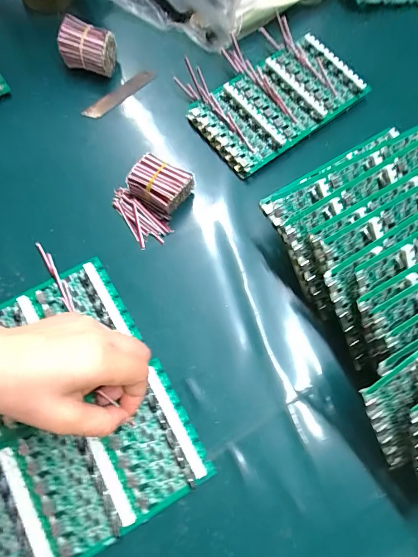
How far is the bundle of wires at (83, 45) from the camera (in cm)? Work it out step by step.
Edges: (56, 38), (117, 53)
Physical size ≈ 6.9 cm
Size in the image = √((117 - 56)² + (53 - 38)²) = 63 px
Focal length ≈ 340 px
Depth = focal length · physical size / size in the image = 340 · 6.9 / 63 = 37.2 cm
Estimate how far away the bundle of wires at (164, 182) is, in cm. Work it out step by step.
Edges: (134, 164), (184, 201)
Physical size ≈ 6.0 cm
Size in the image = √((184 - 134)² + (201 - 164)²) = 62 px
Depth = focal length · physical size / size in the image = 340 · 6.0 / 62 = 32.9 cm
